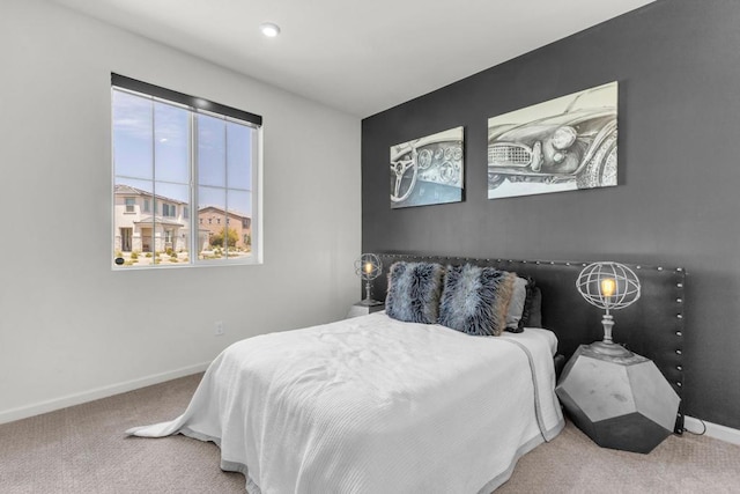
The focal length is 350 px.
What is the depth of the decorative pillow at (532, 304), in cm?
247.5
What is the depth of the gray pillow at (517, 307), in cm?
240.4
